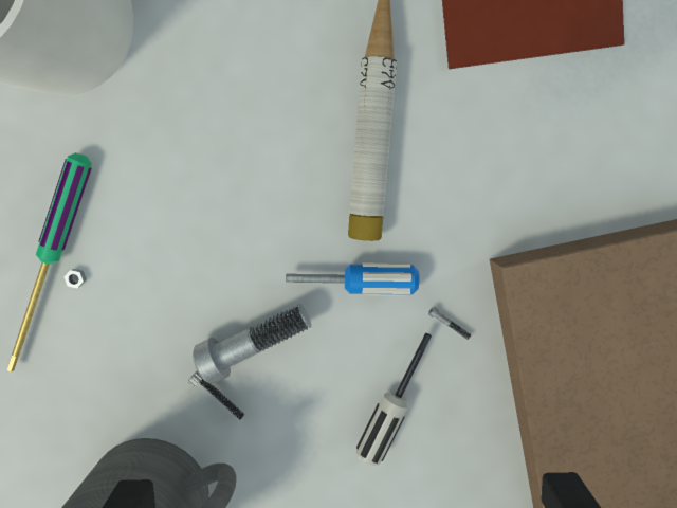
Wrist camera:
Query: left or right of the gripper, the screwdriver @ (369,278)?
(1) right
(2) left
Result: 1
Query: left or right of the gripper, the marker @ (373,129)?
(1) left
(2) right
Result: 2
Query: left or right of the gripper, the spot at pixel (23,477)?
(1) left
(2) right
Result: 1
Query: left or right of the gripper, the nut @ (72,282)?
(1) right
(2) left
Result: 2
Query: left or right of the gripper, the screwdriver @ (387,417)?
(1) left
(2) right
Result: 2
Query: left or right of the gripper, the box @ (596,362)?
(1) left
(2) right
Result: 2
